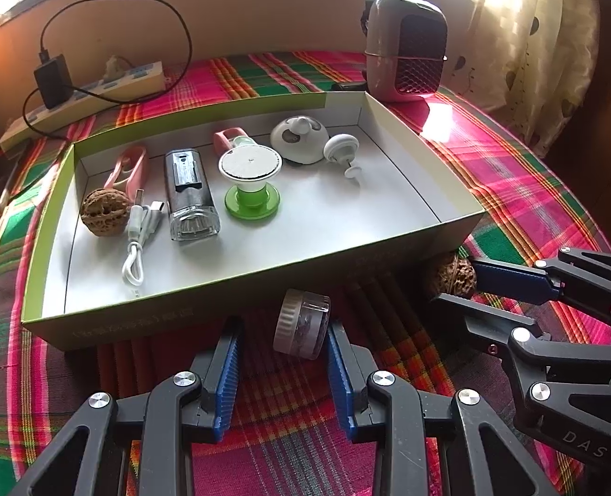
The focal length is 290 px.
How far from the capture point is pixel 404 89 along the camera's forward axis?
276 mm

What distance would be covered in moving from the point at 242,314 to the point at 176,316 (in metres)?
0.032

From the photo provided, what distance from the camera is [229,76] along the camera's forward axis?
1.055 ft

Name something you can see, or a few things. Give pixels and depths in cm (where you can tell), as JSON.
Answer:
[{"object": "brown heater", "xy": [406, 53], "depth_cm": 24.0}, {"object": "power strip", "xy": [111, 95], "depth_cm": 25.6}, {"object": "white cable", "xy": [139, 240]}, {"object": "walnut", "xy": [103, 211], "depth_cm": 13.1}, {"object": "shallow cardboard box", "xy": [235, 301], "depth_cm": 11.4}, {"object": "small clear jar", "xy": [302, 322]}]

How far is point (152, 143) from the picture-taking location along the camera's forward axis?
0.598 ft

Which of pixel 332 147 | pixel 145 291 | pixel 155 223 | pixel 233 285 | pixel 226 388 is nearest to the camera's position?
pixel 226 388

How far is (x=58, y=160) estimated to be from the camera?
7.81 inches

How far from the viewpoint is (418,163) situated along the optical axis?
0.615 ft

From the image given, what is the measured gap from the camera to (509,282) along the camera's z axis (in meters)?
0.122

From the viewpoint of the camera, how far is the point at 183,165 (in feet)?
0.521

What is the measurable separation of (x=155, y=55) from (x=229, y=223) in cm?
38.5

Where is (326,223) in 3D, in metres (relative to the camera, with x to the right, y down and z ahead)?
(0.012, -0.014, 0.169)

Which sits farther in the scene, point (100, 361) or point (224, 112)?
point (224, 112)

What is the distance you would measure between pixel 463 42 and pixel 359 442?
0.795 m

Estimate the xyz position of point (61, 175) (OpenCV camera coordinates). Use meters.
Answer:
(-0.155, -0.048, 0.132)

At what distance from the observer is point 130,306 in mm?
92

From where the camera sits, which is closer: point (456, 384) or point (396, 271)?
point (456, 384)

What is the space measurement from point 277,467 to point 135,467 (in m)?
0.061
